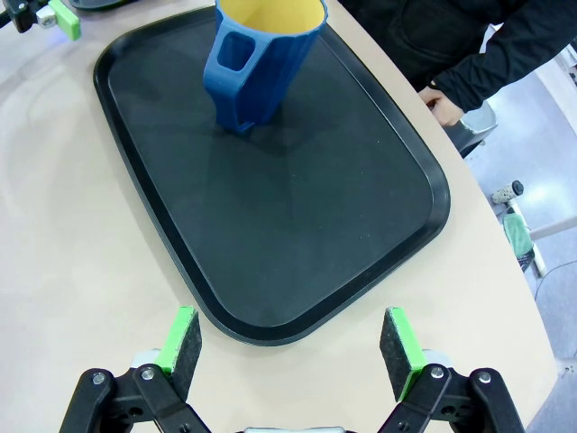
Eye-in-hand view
Input: i need the depth for point 151,237
Use inches.
Output: about 9.6 inches
Input: Tell me if point 192,51 is nearer to the camera than 30 inches. Write 1 for yes and 0 for no.
Output: 1
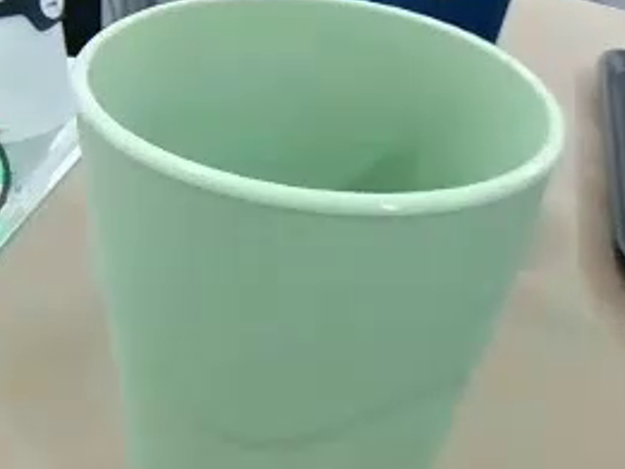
Input: i need the depth for point 3,254
Use inches.
Output: about 13.9 inches
Input: Tell me if point 49,22 is nearer to the camera than 60 inches. Write 1 for yes and 0 for no.
Output: 1
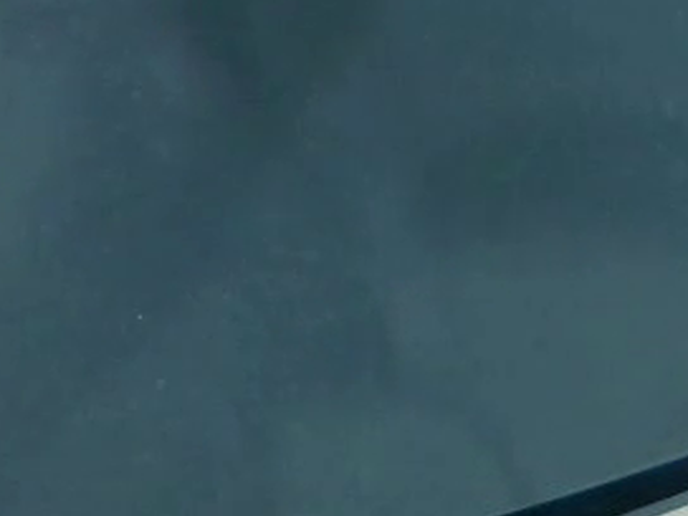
Input: i need the depth for point 355,61
Use inches.
Output: about 12.5 inches
Input: Tell me if point 666,180 is nearer to the camera than 7 inches. Write 1 for yes and 0 for no.
Output: 0
